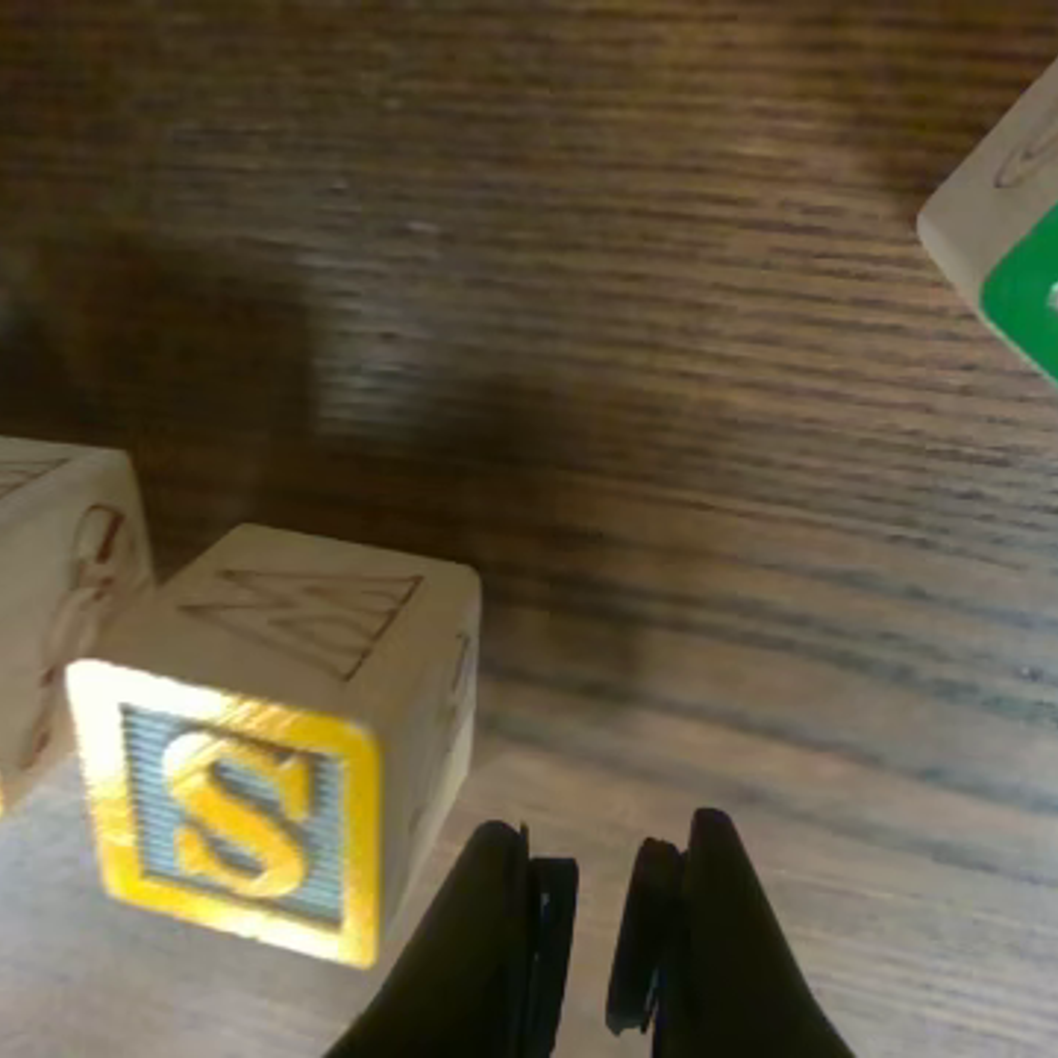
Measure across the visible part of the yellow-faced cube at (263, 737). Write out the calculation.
Actual span: about 4.2 cm
Opposite edges: (225, 930), (304, 535)
Apparent span = sqrt((304 - 225)^2 + (930 - 535)^2) = 403 px
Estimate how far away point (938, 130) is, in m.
0.079
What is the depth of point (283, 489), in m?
0.109
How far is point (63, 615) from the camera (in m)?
0.103
